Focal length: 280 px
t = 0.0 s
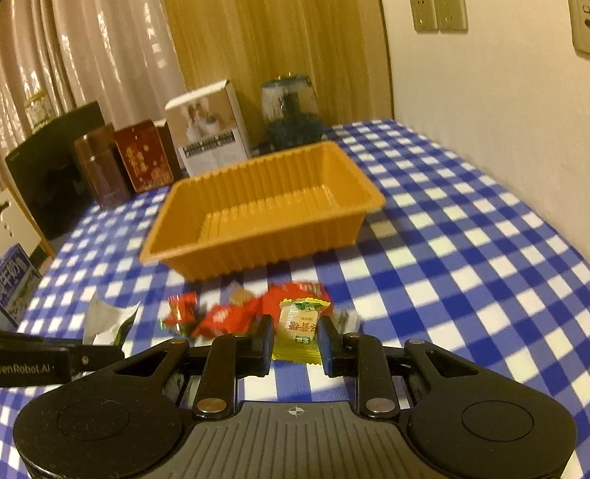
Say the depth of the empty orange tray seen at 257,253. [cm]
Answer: about 31.5 cm
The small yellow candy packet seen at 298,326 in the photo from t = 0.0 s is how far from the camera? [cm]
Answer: about 13.5 cm
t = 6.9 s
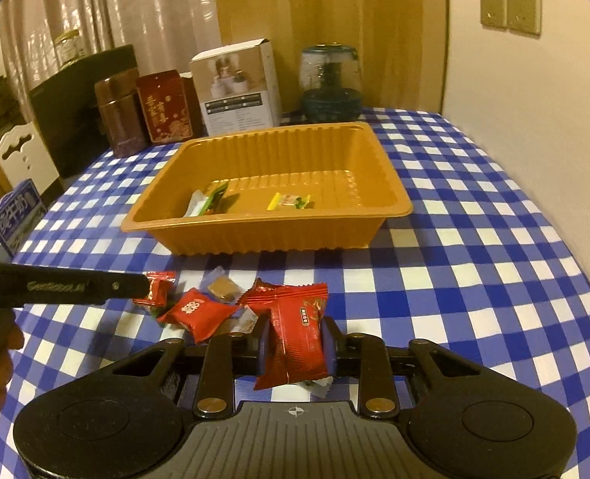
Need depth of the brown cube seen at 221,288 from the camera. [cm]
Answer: about 24.7 cm
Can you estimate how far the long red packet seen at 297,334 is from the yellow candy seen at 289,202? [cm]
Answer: about 21.7 cm
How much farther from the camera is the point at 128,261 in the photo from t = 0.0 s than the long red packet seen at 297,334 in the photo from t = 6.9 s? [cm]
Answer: 27.2 cm
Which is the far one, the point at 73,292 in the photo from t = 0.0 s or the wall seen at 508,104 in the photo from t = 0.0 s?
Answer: the point at 73,292 in the photo from t = 0.0 s
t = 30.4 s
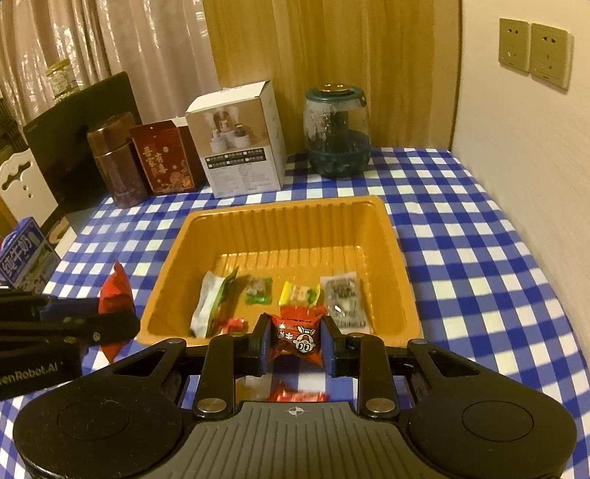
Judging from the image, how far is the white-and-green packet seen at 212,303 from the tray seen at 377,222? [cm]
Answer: about 21.7 cm
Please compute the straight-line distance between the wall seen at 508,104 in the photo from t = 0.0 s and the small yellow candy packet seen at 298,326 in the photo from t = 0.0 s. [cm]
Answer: about 43.5 cm
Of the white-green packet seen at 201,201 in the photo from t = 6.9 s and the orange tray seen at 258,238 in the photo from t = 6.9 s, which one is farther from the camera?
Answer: the white-green packet
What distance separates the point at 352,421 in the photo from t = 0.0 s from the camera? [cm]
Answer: about 5.1 cm
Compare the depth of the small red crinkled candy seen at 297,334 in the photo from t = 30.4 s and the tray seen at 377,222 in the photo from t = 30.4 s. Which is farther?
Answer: the tray
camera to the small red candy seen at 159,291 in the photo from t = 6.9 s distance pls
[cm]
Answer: about 23.1 cm
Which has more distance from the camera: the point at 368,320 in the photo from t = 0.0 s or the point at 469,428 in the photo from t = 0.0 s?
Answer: the point at 368,320 in the photo from t = 0.0 s
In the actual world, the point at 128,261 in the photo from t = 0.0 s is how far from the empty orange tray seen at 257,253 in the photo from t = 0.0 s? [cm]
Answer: about 24.4 cm
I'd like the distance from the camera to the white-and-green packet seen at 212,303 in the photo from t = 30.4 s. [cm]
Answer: about 31.7 cm
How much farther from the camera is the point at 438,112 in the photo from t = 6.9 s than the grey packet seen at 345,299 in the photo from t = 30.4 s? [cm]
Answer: 29.5 cm
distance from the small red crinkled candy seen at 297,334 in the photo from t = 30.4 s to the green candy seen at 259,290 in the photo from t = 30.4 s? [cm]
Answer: about 21.6 cm
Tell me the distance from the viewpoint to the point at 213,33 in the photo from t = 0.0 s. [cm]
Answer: about 51.0 cm
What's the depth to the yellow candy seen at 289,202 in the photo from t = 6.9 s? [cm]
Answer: about 32.9 cm
